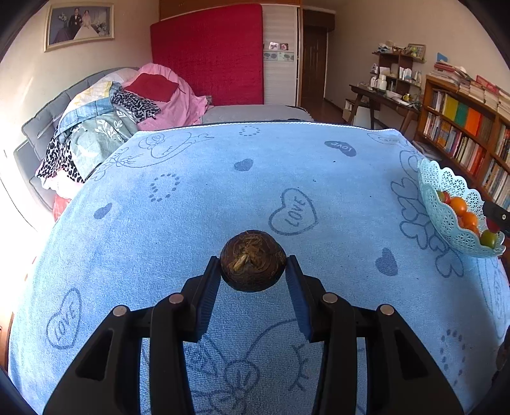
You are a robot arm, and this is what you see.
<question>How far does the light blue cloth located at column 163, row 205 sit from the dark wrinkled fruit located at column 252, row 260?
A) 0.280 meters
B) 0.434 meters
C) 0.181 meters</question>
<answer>C</answer>
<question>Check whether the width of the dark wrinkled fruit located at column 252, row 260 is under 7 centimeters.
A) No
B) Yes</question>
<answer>B</answer>
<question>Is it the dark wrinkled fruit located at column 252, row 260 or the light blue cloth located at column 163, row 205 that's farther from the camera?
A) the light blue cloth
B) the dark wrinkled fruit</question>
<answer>A</answer>
